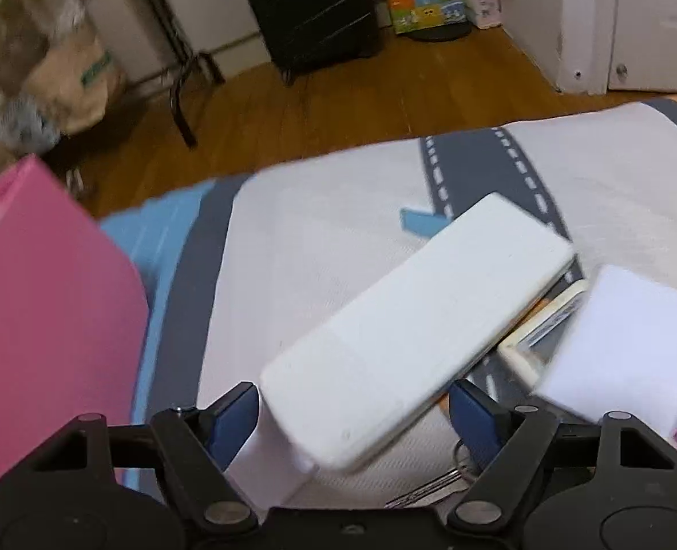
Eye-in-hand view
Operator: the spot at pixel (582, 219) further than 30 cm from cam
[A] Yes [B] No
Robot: B
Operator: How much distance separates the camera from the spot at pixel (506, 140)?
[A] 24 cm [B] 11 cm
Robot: A
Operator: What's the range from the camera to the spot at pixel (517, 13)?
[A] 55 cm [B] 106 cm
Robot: B
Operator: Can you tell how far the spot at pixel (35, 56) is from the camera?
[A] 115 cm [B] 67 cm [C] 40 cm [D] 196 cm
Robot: A
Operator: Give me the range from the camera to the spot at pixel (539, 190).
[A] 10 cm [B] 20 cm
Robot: B
